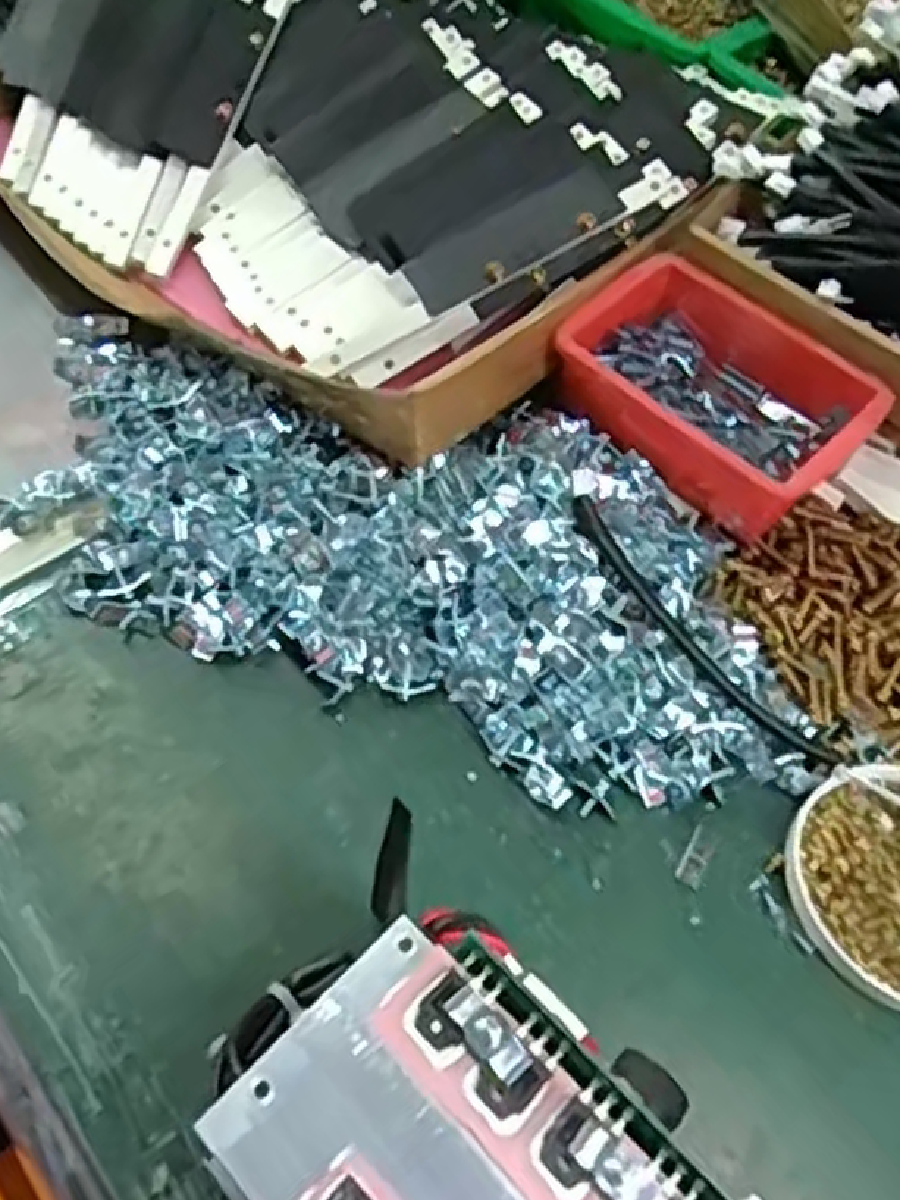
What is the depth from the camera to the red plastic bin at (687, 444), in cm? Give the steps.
Opposite edges: (594, 295), (834, 477)
Actual span across the line of sight: about 15.5 cm
Apparent span = sqrt((834 - 594)^2 + (477 - 295)^2) = 301 px
Focal length: about 1050 px
Depth = focal length * actual span / apparent span = 1050 * 15.5 / 301 = 54.1 cm
